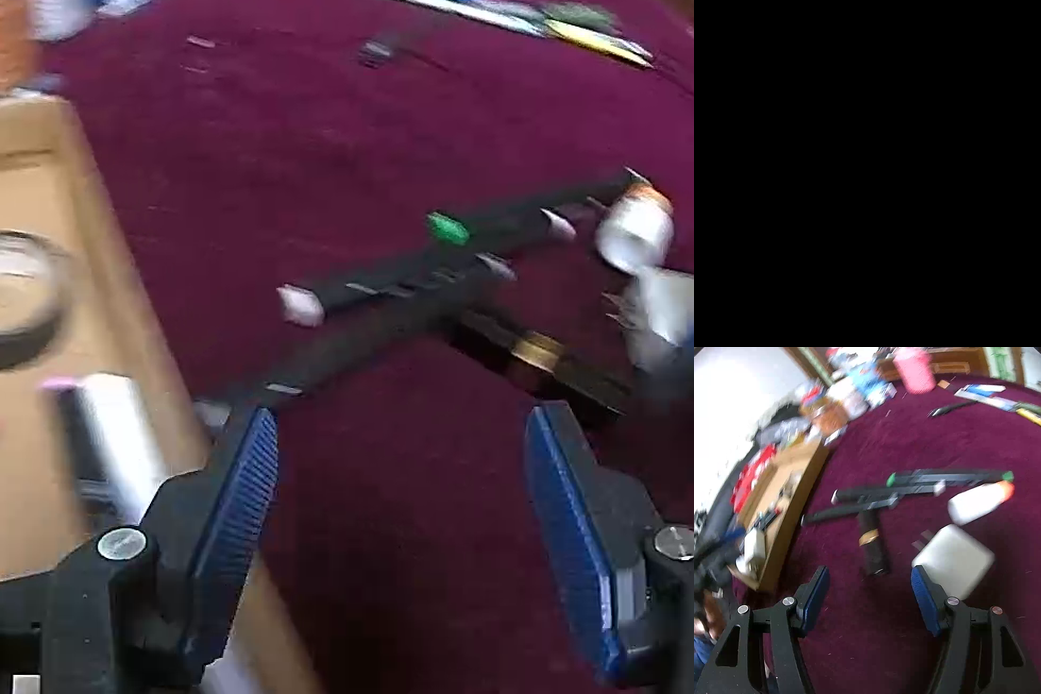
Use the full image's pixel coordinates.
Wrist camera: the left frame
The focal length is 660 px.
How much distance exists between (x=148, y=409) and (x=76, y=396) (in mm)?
27

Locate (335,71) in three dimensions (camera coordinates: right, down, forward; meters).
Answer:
(-0.010, -0.179, 0.405)

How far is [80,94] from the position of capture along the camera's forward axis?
351mm

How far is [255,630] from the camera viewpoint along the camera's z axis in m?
0.16

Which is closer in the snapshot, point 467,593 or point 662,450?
point 467,593

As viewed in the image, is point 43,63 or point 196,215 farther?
point 43,63

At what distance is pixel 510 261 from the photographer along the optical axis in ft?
1.00

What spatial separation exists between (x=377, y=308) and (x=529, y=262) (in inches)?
3.52

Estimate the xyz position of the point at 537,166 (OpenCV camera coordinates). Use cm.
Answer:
(11.2, -10.5, 36.4)

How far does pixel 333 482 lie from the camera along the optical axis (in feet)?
0.73

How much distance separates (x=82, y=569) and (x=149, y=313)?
19.4cm

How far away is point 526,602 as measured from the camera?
0.20m

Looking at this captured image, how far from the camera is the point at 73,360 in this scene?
0.23m

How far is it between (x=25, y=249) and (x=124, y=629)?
20.9 cm

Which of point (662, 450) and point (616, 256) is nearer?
point (662, 450)

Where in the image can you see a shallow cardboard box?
(93, 187)

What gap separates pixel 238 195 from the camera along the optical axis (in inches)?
12.26

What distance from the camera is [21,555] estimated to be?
17.8 centimetres
